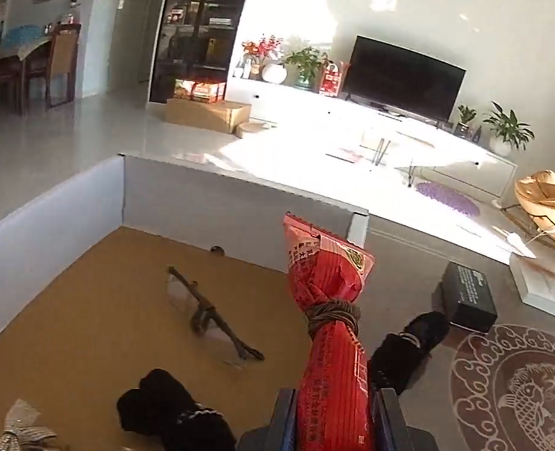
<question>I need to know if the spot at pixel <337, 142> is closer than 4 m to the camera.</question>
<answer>yep</answer>
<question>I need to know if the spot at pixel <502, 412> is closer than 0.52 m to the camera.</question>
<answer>yep</answer>
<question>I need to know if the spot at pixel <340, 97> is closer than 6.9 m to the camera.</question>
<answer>yep</answer>
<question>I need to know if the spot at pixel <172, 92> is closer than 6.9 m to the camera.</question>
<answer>yep</answer>
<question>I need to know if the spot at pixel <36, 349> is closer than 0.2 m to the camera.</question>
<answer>nope</answer>
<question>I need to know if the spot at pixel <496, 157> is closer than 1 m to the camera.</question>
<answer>nope</answer>
